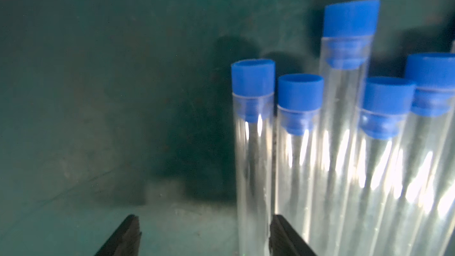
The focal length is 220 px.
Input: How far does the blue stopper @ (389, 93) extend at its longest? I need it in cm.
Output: That's around 2.1 cm.
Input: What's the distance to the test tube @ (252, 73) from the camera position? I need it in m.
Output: Close to 0.075 m.
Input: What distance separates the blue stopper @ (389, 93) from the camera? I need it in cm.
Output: Close to 7.1 cm.
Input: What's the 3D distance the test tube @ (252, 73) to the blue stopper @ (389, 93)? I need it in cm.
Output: Somewhere around 4.5 cm.
